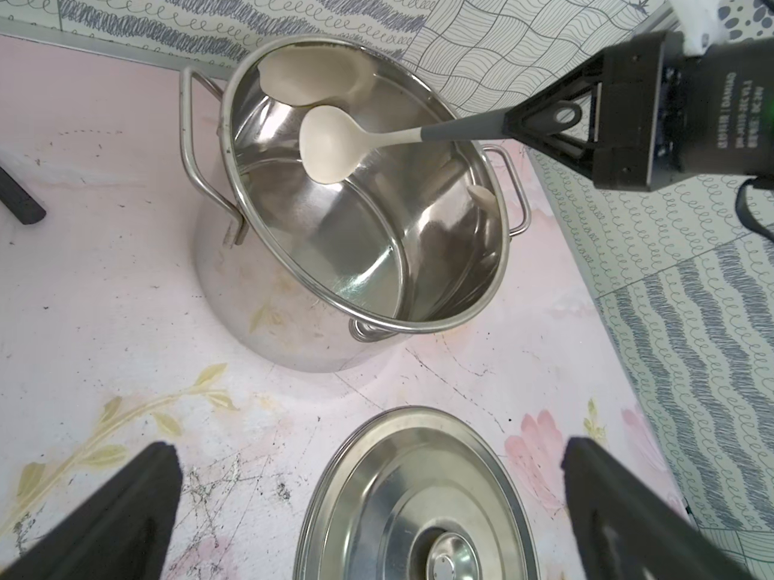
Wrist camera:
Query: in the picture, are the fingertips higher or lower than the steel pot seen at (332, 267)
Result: Lower.
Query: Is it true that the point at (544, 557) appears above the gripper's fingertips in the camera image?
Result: No.
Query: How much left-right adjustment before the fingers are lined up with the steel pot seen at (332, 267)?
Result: 1.7 inches left.
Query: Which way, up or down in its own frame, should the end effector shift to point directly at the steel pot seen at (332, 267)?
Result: Down.
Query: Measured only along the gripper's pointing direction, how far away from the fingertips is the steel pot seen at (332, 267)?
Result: 13.1 inches.
